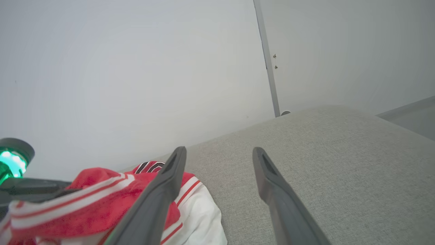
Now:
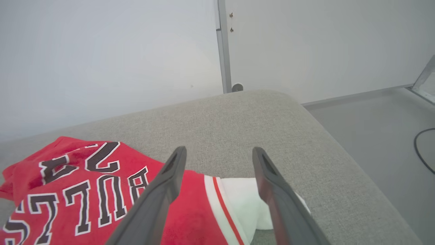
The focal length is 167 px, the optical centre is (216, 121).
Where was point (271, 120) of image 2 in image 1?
[340, 125]
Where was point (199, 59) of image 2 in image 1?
[252, 93]
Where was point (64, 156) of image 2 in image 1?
hidden
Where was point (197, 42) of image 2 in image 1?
[250, 80]
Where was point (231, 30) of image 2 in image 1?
[276, 67]
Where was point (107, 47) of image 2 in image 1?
[182, 94]
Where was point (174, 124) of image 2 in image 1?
[250, 140]
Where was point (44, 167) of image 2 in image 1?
hidden
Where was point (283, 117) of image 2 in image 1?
[351, 121]
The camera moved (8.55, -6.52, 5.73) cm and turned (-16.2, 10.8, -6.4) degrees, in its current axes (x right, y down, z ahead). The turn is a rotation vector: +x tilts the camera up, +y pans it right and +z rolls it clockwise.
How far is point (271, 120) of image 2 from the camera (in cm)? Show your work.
Match in image 1: (340, 125)
Lens distortion: small
Without the rotation = (340, 125) rotated by (16.2, -10.8, 6.4) degrees = (300, 90)
Shift in y = 90 - 120 = -30 px
Pixels from centre = 90 - 121 = -31 px
Depth = (focal length * move down - pixels from centre * move ahead) / shift = (167 * (-6.52) - (-31) * 5.73) / (-30) = (-1088.84 - (-177.63)) / (-30) = -911.21 / (-30) = 30.4 cm
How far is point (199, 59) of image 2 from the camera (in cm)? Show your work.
Match in image 1: (252, 93)
Lens distortion: small
Without the rotation = (252, 93) rotated by (16.2, -10.8, 6.4) degrees = (227, 45)
Shift in x = 227 - 199 = 28 px
Pixels from centre = 227 - 216 = 11 px
Depth = (focal length * move right - pixels from centre * move ahead) / shift = (167 * 8.55 - 11 * 5.73) / 28 = (1427.85 - 63.03) / 28 = 1364.82 / 28 = 48.7 cm
